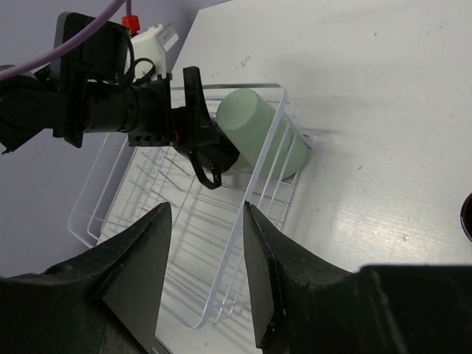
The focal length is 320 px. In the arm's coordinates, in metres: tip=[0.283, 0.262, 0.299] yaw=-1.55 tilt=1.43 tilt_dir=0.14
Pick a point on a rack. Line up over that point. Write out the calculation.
Rack: pixel (187, 247)
Spot straight below the gripper: (390, 288)
Gap right in the picture: about -0.307 m
Gap up in the picture: about 0.098 m
Picture right, in the arm's axes = (cos(yaw), sin(yaw)) = (cos(-1.55), sin(-1.55)) = (0.021, -1.000)
Picture up, in the arm's axes = (-sin(yaw), cos(yaw)) = (1.000, 0.021)
Move = gap right * picture right + gap up * picture up = -0.307 * (0.021, -1.000) + 0.098 * (1.000, 0.021) = (0.092, 0.309) m
Target = tip + move = (0.283, 0.262) + (0.092, 0.309) = (0.375, 0.571) m
Distance to move = sqrt(0.092^2 + 0.309^2) = 0.322 m
Lined up already (within 0.02 m)? 0.322 >= 0.02, so no
